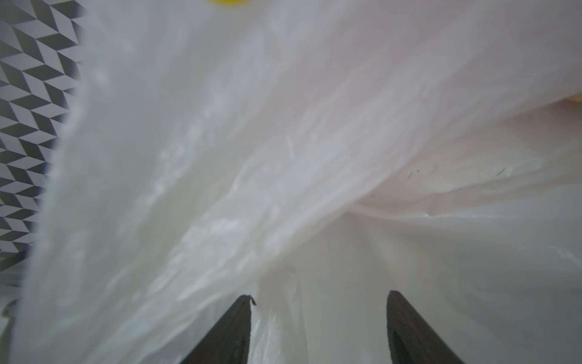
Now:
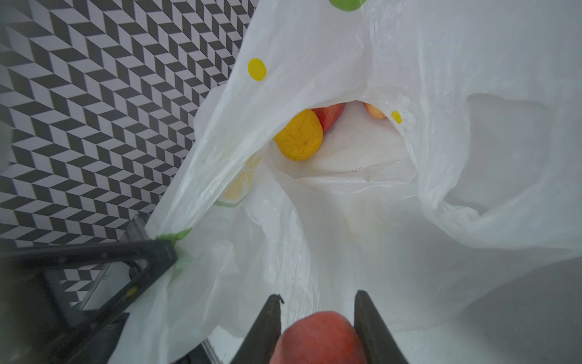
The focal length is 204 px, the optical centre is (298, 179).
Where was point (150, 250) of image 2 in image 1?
moved
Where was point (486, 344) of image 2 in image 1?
out of view
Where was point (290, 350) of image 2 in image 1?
moved
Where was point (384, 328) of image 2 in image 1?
on the gripper
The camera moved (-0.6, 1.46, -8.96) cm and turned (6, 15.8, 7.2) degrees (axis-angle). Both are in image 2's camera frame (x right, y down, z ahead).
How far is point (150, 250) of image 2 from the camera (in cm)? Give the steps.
Match in image 1: it moved, so can't triangulate
Depth by eye ≈ 13.2 cm
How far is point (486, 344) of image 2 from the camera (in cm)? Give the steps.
Match in image 1: out of view, so can't triangulate
Depth by eye ≈ 15.0 cm
